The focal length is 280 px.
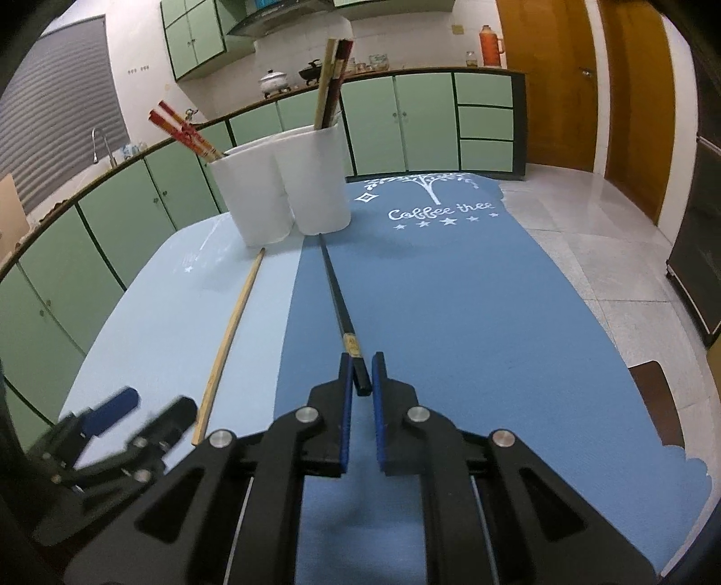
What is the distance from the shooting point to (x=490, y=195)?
33.4 cm

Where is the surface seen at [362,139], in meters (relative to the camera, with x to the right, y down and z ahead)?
(0.011, -1.039, 1.651)

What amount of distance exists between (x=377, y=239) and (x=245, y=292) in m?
0.15

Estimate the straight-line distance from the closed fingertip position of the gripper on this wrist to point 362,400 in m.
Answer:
0.04

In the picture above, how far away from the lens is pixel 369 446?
0.14 meters

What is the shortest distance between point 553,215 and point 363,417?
1.57m

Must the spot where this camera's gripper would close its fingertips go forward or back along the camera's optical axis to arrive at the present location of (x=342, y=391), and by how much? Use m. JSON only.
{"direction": "back", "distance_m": 0.037}

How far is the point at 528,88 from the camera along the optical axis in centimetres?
143.1

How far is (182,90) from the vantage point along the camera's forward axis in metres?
1.59

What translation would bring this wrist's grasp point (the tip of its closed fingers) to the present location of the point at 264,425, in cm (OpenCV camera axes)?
(-6.2, 4.6, 2.3)

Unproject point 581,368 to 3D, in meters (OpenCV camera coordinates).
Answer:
(0.148, 0.050, 0.137)

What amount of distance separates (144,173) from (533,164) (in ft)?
9.22

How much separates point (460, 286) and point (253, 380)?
0.17 m

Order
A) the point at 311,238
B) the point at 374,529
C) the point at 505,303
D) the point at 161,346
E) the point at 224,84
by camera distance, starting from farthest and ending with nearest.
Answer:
the point at 224,84 → the point at 311,238 → the point at 161,346 → the point at 505,303 → the point at 374,529

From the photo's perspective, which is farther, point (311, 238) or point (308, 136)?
point (311, 238)

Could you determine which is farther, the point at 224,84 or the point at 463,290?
the point at 224,84

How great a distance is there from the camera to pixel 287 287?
0.828ft

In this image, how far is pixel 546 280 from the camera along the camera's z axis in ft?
0.66

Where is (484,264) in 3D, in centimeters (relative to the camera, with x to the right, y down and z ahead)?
(11.0, -2.7, 23.1)

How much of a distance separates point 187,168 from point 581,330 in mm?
1982

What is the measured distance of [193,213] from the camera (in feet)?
4.92

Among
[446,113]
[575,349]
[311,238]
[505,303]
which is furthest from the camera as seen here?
[446,113]

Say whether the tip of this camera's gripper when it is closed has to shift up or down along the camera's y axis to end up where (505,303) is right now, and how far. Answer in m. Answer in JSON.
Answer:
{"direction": "up", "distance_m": 0.030}

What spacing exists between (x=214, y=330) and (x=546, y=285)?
11.68 inches

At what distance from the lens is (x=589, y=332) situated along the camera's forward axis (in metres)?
0.15

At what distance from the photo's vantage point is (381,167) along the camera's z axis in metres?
1.77

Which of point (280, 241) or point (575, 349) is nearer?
point (575, 349)
